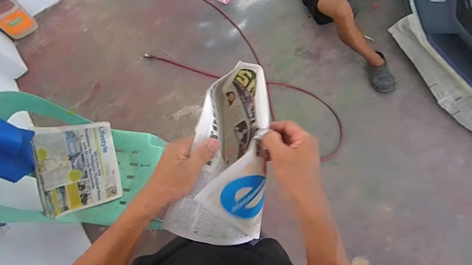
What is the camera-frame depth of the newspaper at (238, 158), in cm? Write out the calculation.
Edge pixels: (260, 65), (201, 242)
Actual span across the line of sight ≈ 32.7 cm
Span in the image = √((260 - 201)² + (242 - 65)²) = 187 px
Focal length ≈ 260 px
Depth = focal length · actual span / span in the image = 260 · 32.7 / 187 = 45.5 cm
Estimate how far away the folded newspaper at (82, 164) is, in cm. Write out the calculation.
Edge pixels: (69, 125), (81, 209)
Actual span across the line of sight ≈ 33.1 cm
Span in the image = √((81 - 69)² + (209 - 125)²) = 85 px
Depth = focal length · actual span / span in the image = 260 · 33.1 / 85 = 101.2 cm
